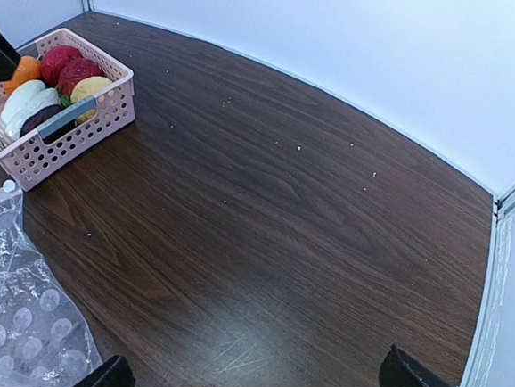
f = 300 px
Suppose the right side of the image were blacked out. Would the part of the basket at <30, 160> be hidden? No.
The yellow toy fruit at <96, 84> would fall on which page of a book spread, left or right, if the image is printed as-is? Left.
